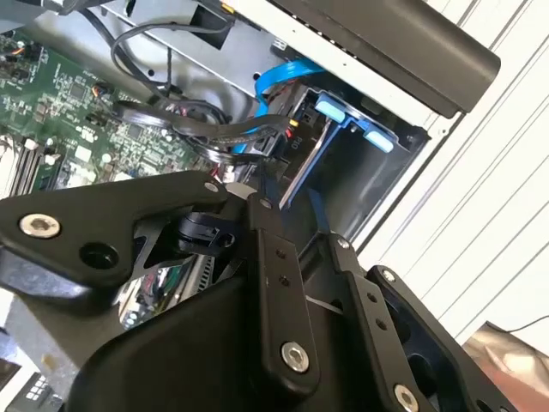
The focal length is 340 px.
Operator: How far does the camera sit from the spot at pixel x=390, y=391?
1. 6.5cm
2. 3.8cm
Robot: 1. 6.5cm
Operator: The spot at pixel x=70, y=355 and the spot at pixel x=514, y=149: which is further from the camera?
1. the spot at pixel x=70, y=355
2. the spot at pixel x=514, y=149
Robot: 2. the spot at pixel x=514, y=149
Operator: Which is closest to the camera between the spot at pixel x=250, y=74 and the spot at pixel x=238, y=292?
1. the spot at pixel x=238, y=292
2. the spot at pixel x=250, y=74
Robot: 1. the spot at pixel x=238, y=292
